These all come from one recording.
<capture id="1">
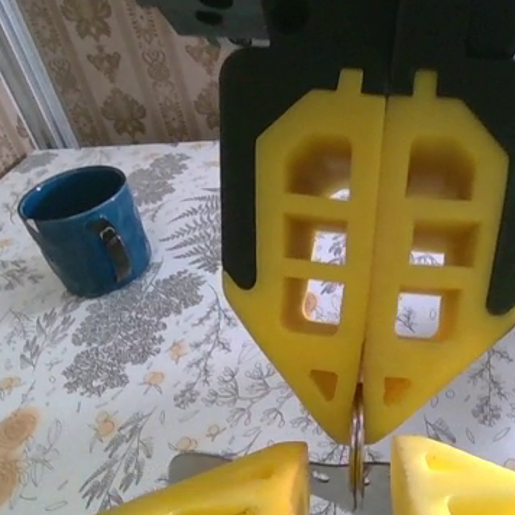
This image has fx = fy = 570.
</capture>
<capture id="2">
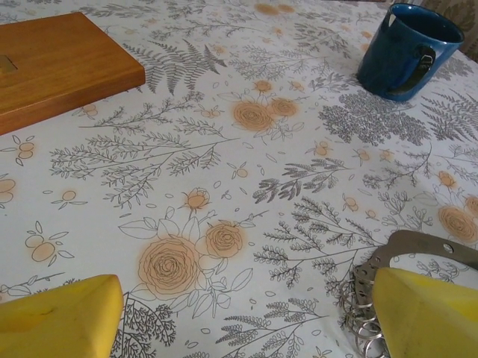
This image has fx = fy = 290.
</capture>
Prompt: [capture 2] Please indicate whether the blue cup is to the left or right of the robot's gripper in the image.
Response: right

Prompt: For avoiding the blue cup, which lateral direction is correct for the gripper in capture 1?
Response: right

